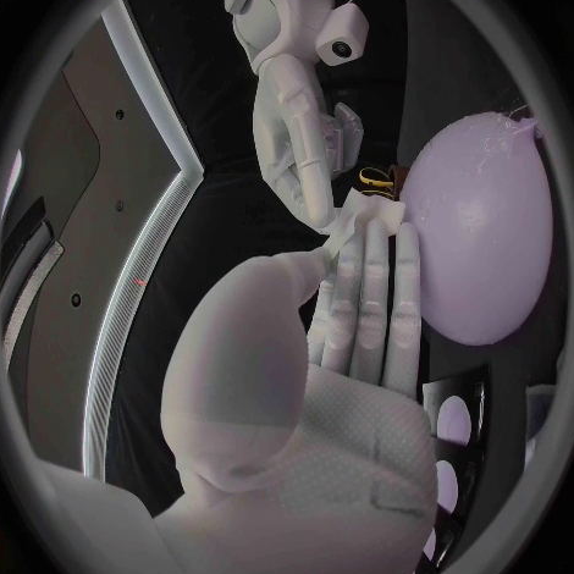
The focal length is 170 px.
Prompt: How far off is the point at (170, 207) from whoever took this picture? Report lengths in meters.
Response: 1.108 meters

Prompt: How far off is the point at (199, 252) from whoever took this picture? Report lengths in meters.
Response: 0.964 meters

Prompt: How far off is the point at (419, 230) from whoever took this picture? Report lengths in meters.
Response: 0.106 meters

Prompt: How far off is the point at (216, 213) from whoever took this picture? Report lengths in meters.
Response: 1.033 meters

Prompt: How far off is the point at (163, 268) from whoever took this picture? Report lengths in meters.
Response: 1.045 meters

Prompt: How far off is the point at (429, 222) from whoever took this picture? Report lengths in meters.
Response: 0.095 meters

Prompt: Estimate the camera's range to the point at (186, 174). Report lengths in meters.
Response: 1.137 meters

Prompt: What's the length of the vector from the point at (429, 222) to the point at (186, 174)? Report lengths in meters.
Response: 1.608 meters

